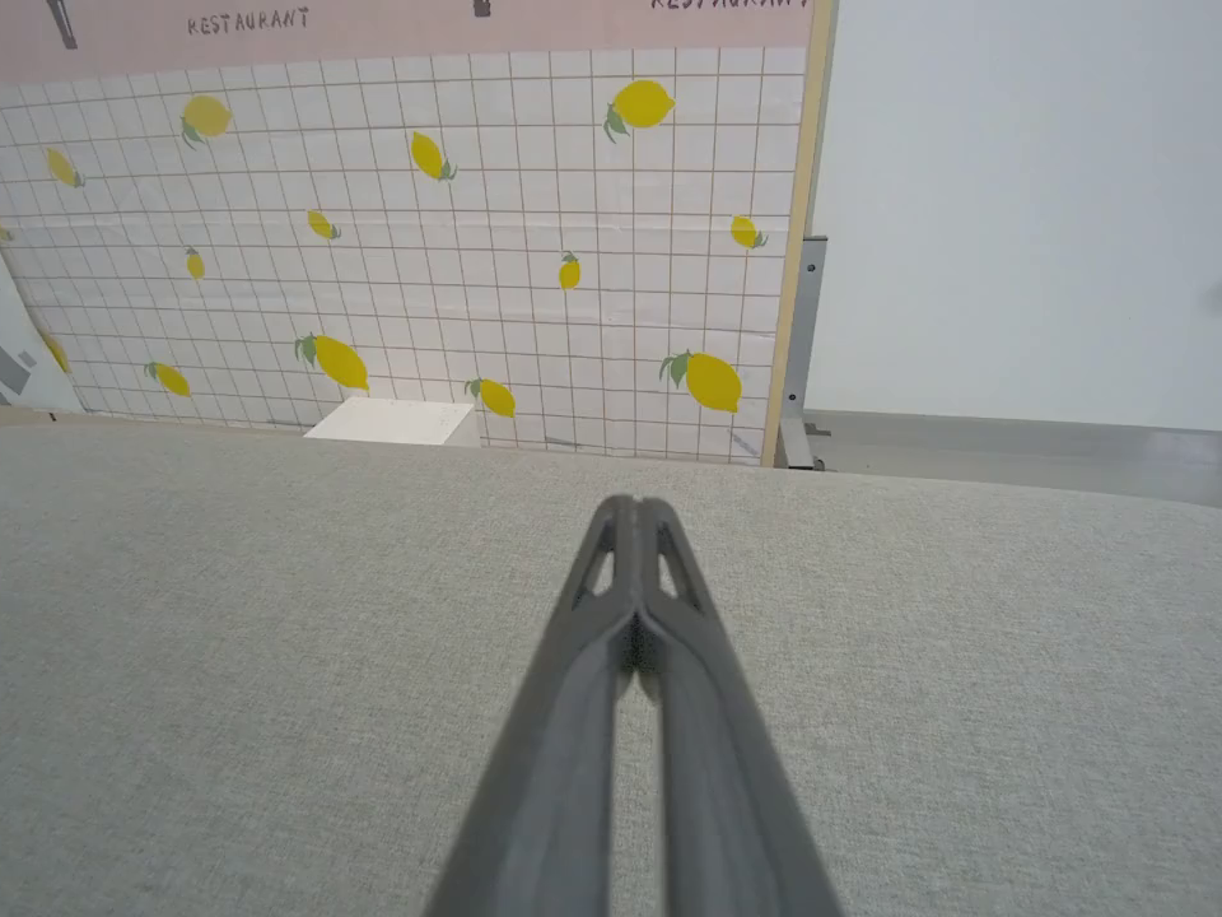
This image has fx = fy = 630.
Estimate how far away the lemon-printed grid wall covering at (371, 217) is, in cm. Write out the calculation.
True span ≈ 48.0 cm
Opposite edges: (371, 59), (371, 395)
Span in pixels = 395 - 59 = 336 px
Distance = focal length · true span / span in pixels = 630 · 48.0 / 336 = 90.0 cm
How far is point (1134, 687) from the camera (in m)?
0.259
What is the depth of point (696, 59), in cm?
71.7
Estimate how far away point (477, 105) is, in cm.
77.9
